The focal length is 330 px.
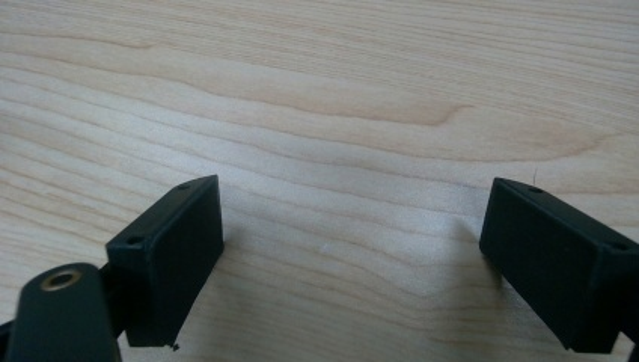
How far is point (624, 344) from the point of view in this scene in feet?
0.274

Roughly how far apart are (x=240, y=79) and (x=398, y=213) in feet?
0.272

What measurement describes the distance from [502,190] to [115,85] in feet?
0.477

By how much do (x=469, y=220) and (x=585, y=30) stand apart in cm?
11.5

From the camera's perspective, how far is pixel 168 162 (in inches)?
4.64

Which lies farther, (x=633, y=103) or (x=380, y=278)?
(x=633, y=103)

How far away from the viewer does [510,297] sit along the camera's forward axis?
0.328ft

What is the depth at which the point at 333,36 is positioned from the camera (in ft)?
0.479

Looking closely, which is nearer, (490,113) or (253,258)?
(253,258)

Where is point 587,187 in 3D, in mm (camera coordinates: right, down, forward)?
(95, 3, 115)

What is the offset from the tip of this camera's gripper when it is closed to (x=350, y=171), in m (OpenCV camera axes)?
(0.002, -0.010, 0.005)

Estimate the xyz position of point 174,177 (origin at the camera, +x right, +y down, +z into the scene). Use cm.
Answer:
(-5.1, -0.1, 11.5)

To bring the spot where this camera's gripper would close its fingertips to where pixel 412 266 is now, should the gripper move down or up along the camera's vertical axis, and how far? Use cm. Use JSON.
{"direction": "down", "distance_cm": 2.1}

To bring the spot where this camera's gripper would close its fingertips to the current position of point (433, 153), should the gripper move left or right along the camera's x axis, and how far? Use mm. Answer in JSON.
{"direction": "right", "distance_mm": 33}

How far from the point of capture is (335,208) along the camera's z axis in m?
0.111

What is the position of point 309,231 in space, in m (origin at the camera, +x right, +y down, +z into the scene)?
(-0.003, 0.017, 0.108)

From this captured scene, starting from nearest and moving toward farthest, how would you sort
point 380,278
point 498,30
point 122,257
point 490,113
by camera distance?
point 122,257
point 380,278
point 490,113
point 498,30

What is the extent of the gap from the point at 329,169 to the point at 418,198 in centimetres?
3.2

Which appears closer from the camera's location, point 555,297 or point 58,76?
point 555,297

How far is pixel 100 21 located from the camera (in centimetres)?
15.0

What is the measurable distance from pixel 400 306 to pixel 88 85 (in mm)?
146

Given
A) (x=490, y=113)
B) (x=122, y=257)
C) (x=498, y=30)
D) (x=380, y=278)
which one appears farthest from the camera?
(x=498, y=30)

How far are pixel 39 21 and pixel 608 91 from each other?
0.823 ft

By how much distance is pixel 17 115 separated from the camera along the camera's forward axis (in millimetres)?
127

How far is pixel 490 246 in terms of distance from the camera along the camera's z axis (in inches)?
3.81

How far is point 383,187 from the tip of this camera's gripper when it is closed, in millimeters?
14

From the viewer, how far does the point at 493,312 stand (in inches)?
3.86
